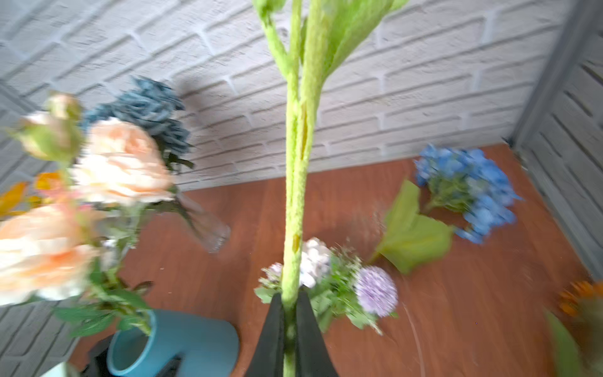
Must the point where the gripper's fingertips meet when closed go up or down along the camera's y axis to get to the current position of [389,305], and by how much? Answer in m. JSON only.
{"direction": "down", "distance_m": 0.114}

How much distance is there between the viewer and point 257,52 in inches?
15.83

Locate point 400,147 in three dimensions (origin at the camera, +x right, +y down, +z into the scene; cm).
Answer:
(28.2, -9.1, 54.6)

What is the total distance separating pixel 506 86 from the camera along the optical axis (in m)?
0.409

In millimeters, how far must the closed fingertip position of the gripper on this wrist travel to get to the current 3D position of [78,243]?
204

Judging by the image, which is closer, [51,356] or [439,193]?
[439,193]

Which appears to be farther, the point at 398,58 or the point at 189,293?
the point at 189,293

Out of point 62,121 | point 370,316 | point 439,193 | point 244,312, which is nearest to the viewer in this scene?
point 62,121

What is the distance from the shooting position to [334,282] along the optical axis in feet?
1.188

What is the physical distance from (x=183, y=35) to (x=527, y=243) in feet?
2.300

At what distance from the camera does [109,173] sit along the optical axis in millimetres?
197

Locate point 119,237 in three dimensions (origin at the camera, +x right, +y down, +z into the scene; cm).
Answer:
(-16.9, 4.7, 20.6)

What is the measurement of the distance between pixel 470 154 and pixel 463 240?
0.488 feet

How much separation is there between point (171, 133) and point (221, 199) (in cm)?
34.0

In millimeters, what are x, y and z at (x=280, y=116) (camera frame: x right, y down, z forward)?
(-26, -155, 506)

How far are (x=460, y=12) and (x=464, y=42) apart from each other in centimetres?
5.0

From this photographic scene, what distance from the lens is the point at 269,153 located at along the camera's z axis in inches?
23.38

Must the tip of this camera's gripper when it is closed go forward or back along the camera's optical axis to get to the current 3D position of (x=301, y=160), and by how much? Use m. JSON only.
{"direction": "back", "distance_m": 0.026}

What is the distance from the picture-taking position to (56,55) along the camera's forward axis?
45.6cm

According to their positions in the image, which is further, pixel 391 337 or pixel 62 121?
pixel 391 337

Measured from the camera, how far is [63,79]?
498mm

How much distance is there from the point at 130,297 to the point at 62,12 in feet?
1.679

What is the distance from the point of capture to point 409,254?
14.69 inches

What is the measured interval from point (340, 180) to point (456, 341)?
0.359 metres

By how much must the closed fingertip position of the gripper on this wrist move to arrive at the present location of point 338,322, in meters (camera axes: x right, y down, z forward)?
(0.086, 0.186, 0.296)

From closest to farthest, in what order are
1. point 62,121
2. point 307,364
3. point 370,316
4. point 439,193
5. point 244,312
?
1. point 307,364
2. point 62,121
3. point 370,316
4. point 439,193
5. point 244,312

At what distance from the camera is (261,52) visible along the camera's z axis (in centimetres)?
40.3
